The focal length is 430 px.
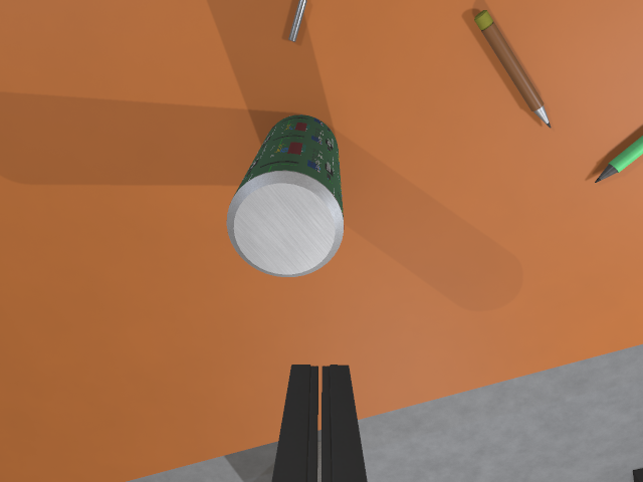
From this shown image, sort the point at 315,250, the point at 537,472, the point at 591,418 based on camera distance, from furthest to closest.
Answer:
1. the point at 537,472
2. the point at 591,418
3. the point at 315,250

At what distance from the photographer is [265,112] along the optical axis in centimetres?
29.7

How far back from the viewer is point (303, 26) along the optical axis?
0.272 meters

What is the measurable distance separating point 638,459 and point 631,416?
22.1 cm

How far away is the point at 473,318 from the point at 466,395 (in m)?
1.050

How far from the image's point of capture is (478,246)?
1.121ft

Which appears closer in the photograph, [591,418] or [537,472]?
[591,418]

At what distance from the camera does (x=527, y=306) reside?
0.367 metres

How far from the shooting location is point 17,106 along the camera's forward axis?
29.8cm

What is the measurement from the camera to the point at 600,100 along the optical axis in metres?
0.290

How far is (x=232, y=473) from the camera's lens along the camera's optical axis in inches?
58.30

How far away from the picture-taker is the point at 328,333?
0.384 metres

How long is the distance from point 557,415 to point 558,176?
1.300m

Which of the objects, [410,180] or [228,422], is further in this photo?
[228,422]

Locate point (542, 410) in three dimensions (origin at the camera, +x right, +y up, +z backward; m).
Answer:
(0.682, -0.524, -1.319)

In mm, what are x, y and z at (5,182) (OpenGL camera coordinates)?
(-239, 45, -323)

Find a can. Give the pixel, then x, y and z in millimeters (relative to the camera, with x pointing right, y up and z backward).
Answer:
[289,201], at (-14, 17, -183)

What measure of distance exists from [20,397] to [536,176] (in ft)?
1.689

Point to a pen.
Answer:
(511,64)
